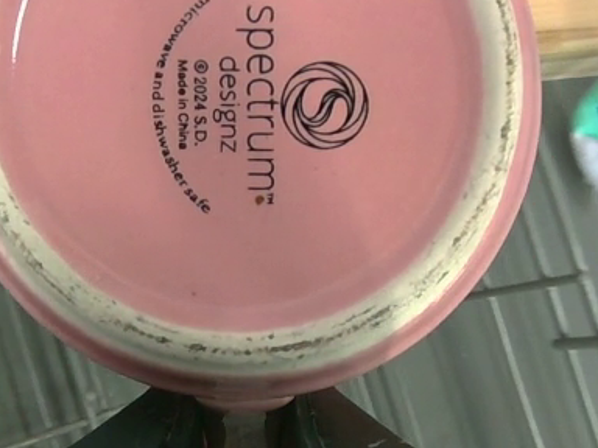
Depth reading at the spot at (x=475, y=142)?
Approximately 3.2 in.
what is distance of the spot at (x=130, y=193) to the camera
Approximately 3.1 in.
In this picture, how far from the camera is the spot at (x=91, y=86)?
Approximately 3.1 in.
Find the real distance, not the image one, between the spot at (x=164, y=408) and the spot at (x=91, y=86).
Approximately 2.0 in.
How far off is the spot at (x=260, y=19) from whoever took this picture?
Approximately 3.2 in.
